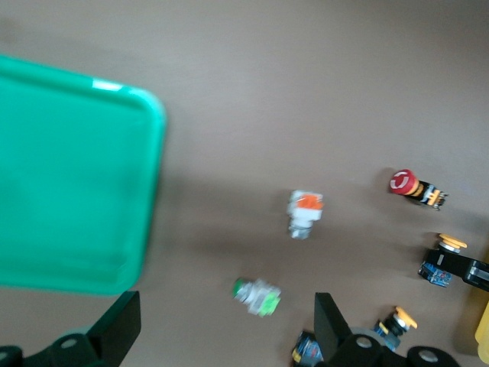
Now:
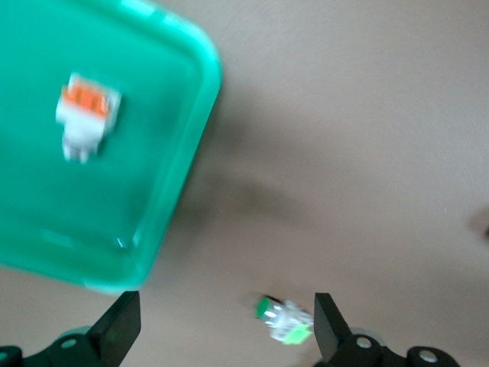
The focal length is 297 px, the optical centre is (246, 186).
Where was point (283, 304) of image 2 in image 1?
[254, 282]
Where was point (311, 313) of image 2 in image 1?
[278, 286]
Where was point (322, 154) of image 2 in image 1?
[247, 155]
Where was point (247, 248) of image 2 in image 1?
[212, 239]
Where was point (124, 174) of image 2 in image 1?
[110, 199]
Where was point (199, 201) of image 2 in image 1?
[168, 209]
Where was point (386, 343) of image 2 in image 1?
[353, 304]
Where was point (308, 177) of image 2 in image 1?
[242, 174]
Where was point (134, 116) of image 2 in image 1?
[111, 155]
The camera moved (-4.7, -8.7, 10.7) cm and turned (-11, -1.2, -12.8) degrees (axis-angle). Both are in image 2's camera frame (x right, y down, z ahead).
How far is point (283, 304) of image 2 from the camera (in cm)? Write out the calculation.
In image 1: (254, 282)
Lens distortion: small
Corrected for the turn = (254, 282) rotated by (11, 1.2, 12.8) degrees = (245, 223)
Shift in y = 223 - 304 = -81 px
Pixels from centre = 223 - 186 = 37 px
Depth = (focal length · move down - pixels from centre · move ahead) / shift = (297 · (-8.7) - 37 · 10.7) / (-81) = (-2583.9 - 395.9) / (-81) = -2979.8 / (-81) = 36.8 cm
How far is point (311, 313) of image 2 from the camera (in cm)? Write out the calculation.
In image 1: (278, 286)
Lens distortion: small
Corrected for the turn = (278, 286) rotated by (11, 1.2, 12.8) degrees = (267, 231)
Shift in y = 231 - 313 = -82 px
Pixels from centre = 231 - 186 = 45 px
Depth = (focal length · move down - pixels from centre · move ahead) / shift = (297 · (-8.7) - 45 · 10.7) / (-82) = (-2583.9 - 481.5) / (-82) = -3065.4 / (-82) = 37.4 cm
